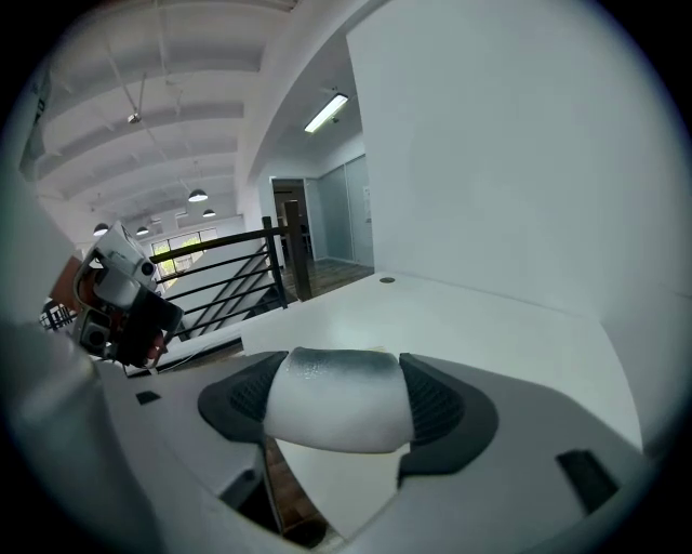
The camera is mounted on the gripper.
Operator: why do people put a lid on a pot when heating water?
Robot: it traps the heat so the water boils faster.
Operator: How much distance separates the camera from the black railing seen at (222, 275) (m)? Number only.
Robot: 1.86
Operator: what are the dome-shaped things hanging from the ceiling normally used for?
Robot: they're lamps, used to light up the room.
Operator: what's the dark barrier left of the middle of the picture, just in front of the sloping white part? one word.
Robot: railing
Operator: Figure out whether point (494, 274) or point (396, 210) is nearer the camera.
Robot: point (494, 274)
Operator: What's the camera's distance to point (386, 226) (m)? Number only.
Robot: 0.69
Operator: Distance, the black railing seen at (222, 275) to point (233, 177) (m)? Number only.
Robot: 6.40
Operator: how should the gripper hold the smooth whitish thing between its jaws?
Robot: gently, with an even grip
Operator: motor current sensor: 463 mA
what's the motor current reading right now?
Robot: 463 mA
